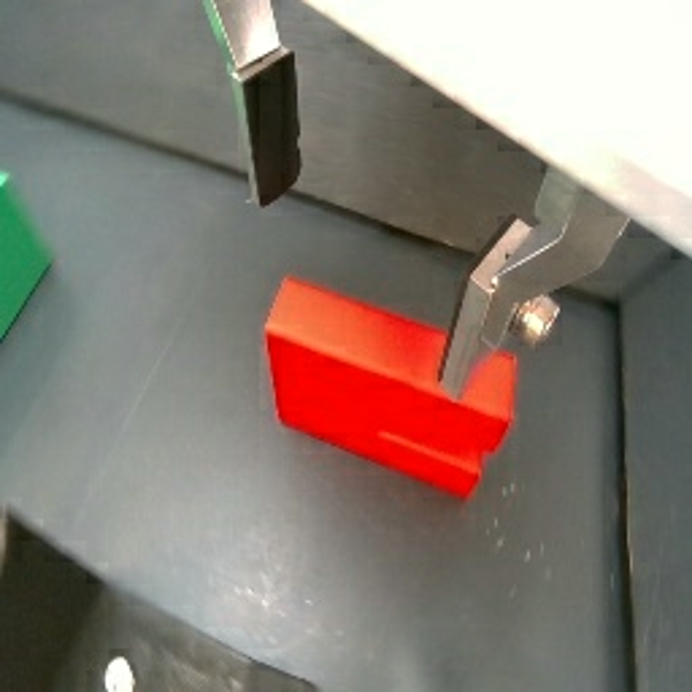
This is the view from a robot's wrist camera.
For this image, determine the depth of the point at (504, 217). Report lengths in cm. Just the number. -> 26.1
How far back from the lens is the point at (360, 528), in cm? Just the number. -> 20.2
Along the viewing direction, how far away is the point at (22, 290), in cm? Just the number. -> 25.2
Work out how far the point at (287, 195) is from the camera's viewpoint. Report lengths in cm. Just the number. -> 30.2
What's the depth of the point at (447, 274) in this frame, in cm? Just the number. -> 27.3
